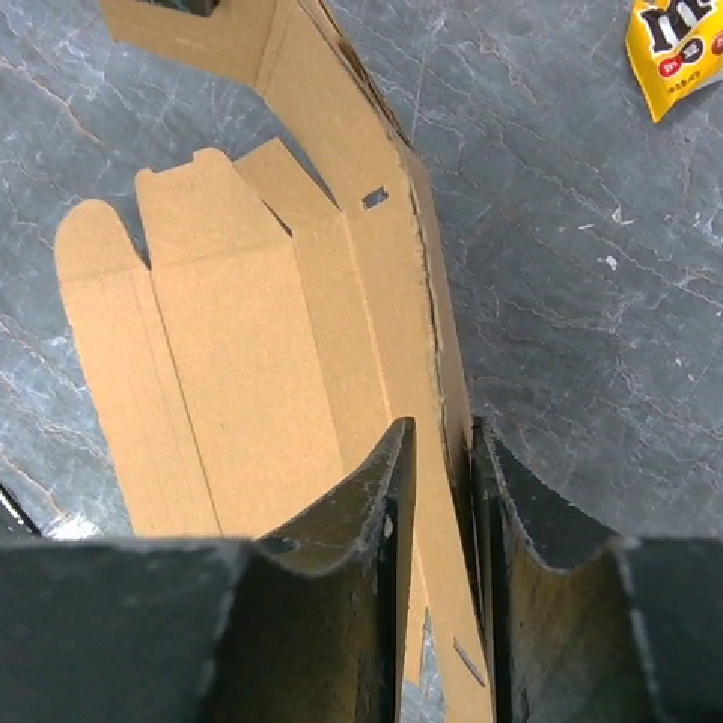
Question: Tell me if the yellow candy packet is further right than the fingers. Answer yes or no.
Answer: yes

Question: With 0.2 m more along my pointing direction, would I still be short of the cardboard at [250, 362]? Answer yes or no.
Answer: no

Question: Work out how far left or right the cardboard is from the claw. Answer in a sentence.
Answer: The TCP must translate sideways to align with the cardboard, by 0.106 m left.

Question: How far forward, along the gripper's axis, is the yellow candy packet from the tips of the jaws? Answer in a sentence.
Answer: Along the tool axis, the yellow candy packet sits beyond the tool tip by 0.218 m.

